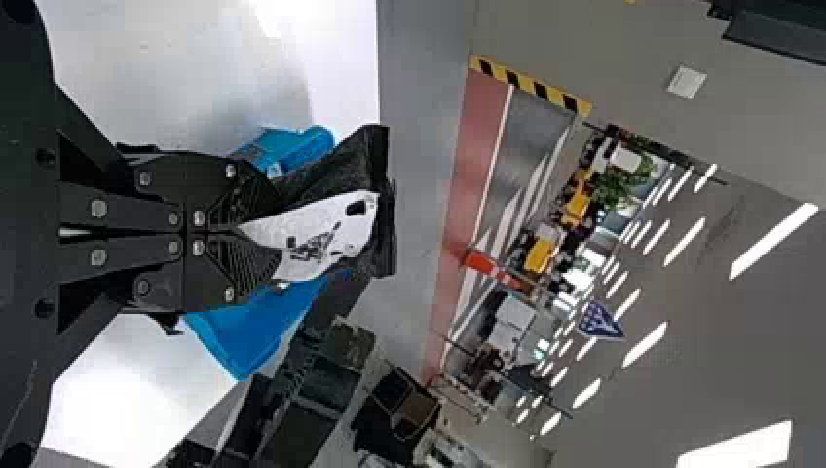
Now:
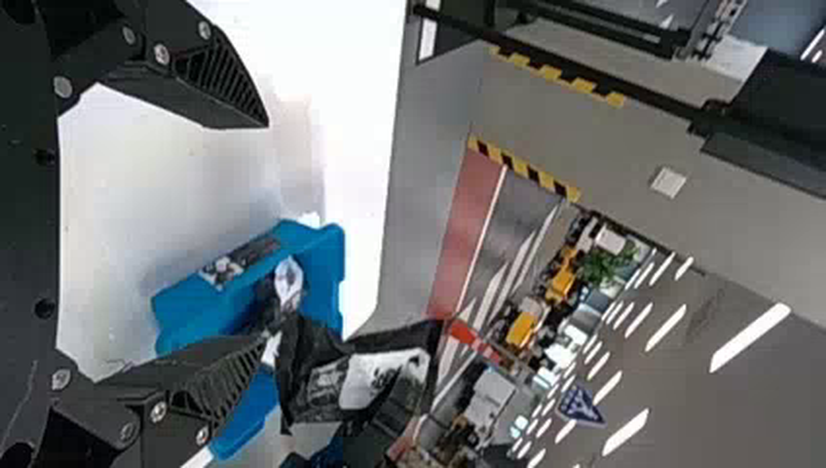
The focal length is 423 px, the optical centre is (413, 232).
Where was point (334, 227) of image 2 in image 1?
[319, 129]
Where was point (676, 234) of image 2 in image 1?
[692, 137]
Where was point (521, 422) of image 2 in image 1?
[543, 344]
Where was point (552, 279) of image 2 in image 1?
[567, 204]
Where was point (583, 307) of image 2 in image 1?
[600, 229]
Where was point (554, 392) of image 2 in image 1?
[574, 314]
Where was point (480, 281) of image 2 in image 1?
[493, 211]
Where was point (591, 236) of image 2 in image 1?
[605, 157]
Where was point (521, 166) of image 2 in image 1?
[527, 83]
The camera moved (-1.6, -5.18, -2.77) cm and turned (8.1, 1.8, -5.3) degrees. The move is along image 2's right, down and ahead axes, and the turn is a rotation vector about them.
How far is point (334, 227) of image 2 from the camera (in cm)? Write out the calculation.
Same point in image 1: (319, 129)
Lens distortion: small
With the camera's turn undone = (319, 129) rotated by (-8.1, -1.8, 5.3) degrees = (315, 181)
Parallax in y = 181 - 227 = -46 px
Pixels from centre = 181 - 232 = -51 px
Depth = (focal length * move down - pixels from centre * move ahead) / parallax = (423 * (-5.18) - (-51) * (-2.77)) / (-46) = (-2191.14 - 141.27) / (-46) = -2332.41 / (-46) = 50.7 cm
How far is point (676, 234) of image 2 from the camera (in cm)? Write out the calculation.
Same point in image 1: (692, 137)
Lens distortion: small
With the camera's turn undone = (692, 137) rotated by (-8.1, -1.8, 5.3) degrees = (673, 224)
Parallax in y = 224 - 234 = -10 px
Pixels from centre = 224 - 232 = -8 px
Depth = (focal length * move down - pixels from centre * move ahead) / parallax = (423 * (-5.18) - (-8) * (-2.77)) / (-10) = (-2191.14 - 22.16) / (-10) = -2213.3 / (-10) = 221.3 cm
